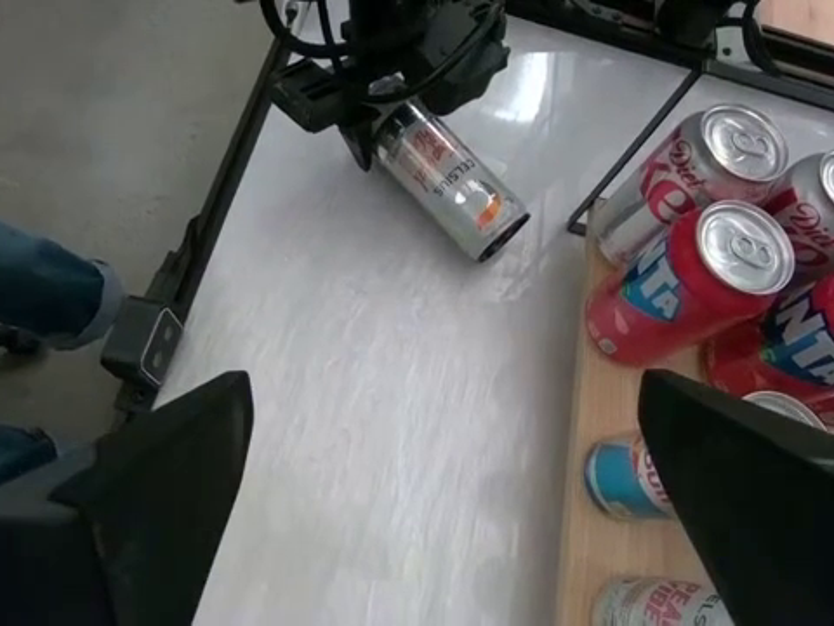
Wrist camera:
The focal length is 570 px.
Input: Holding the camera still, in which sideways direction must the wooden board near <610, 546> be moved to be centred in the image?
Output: Left.
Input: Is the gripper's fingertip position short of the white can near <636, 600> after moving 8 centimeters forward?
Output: Yes.
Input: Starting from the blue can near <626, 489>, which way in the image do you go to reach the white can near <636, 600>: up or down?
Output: Down.
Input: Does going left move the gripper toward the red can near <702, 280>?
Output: No.
